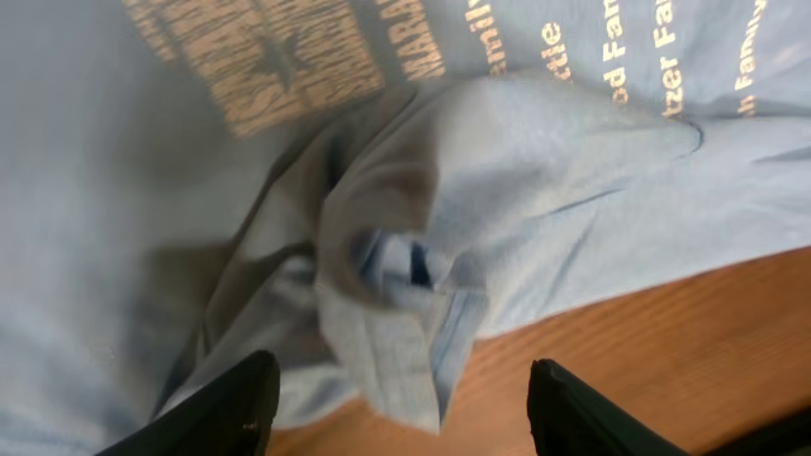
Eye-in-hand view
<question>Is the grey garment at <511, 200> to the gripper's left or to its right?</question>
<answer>Right.</answer>
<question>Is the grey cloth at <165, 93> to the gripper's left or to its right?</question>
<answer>Left.</answer>
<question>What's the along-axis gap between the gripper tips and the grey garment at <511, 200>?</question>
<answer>0.070 meters.</answer>
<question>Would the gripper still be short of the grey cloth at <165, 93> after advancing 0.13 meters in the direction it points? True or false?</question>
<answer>False.</answer>
